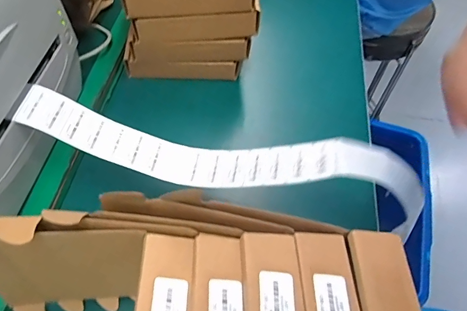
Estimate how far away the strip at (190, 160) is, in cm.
30.9
